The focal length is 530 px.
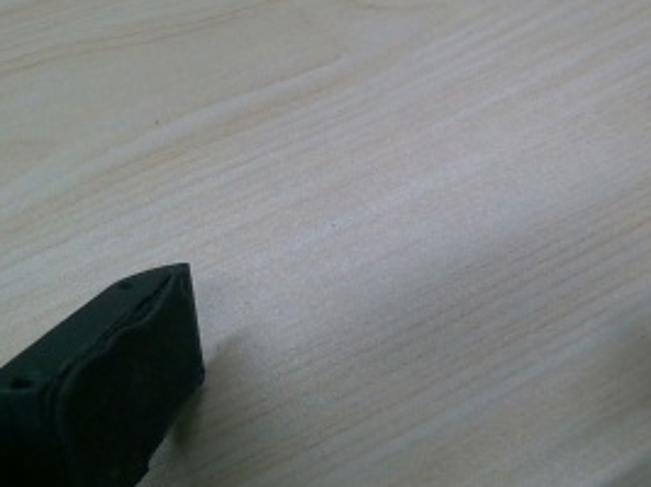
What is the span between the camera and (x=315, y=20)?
0.482 ft

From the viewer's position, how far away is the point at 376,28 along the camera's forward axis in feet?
0.471

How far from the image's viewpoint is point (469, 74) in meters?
0.132

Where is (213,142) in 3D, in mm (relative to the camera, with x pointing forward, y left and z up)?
(132, 26, 24)

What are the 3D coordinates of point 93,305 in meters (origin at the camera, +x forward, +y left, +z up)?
(0.078, 0.032, -0.009)

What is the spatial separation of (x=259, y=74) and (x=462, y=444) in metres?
0.101

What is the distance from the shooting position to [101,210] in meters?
0.127

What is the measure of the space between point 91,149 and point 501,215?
0.098 meters

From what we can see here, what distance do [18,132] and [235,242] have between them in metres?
0.064

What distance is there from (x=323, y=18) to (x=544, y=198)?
78 mm

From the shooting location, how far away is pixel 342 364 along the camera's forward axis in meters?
0.104

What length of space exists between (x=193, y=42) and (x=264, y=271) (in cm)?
7.1

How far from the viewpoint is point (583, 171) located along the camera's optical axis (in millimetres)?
116

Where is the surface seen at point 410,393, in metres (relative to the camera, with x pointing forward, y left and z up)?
(0.099, -0.016, -0.029)

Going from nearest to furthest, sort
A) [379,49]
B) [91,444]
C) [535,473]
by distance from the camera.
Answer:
[91,444] < [535,473] < [379,49]

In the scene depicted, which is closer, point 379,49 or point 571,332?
point 571,332

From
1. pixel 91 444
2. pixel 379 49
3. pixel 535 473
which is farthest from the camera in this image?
pixel 379 49

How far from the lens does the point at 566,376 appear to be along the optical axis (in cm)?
9.7

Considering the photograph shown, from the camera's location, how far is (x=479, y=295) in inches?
4.18

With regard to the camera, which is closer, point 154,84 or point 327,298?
point 327,298

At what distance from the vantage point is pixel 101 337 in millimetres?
70

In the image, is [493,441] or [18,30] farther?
[18,30]

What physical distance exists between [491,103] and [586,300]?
2.13 inches
